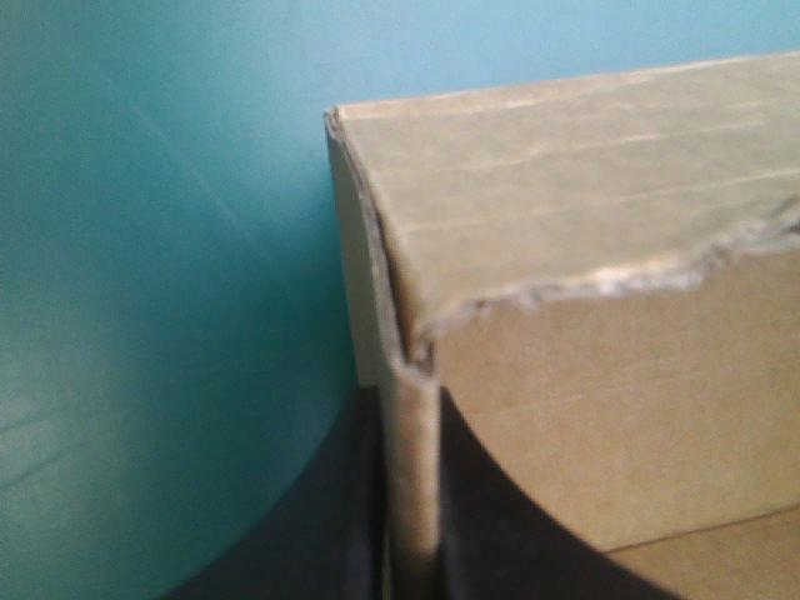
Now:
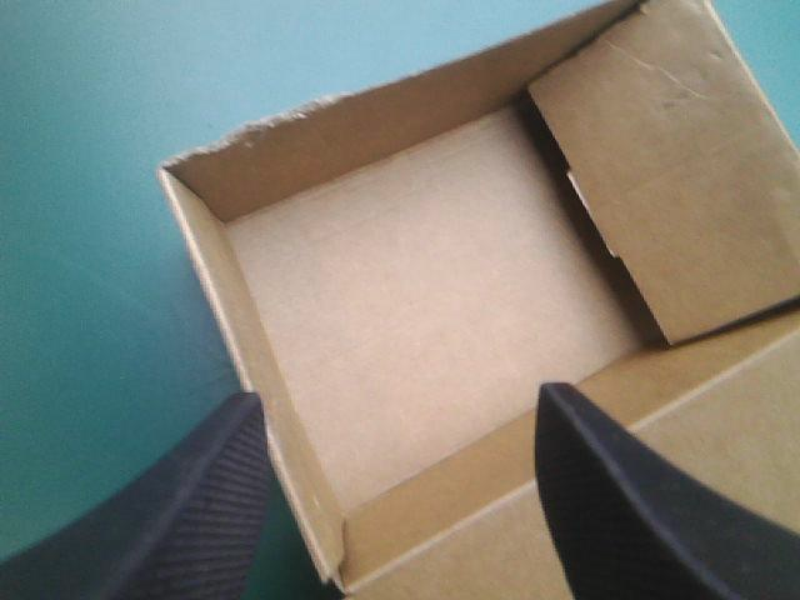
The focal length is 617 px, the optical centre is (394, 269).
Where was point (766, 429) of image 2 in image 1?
out of view
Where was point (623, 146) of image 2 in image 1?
out of view
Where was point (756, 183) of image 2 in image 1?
out of view
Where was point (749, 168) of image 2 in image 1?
out of view
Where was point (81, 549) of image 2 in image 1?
on the gripper
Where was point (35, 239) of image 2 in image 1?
[60, 60]
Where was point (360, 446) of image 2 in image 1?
hidden
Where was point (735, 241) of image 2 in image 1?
out of view
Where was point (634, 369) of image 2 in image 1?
out of view
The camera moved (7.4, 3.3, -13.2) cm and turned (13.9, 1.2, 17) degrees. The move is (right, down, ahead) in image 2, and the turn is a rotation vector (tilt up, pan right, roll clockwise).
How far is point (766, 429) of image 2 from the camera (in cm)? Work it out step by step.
Match in image 1: out of view, so can't triangulate
Depth by eye ≈ 28.0 cm
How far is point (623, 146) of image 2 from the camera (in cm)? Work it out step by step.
Match in image 1: out of view, so can't triangulate
Depth by eye ≈ 34.7 cm
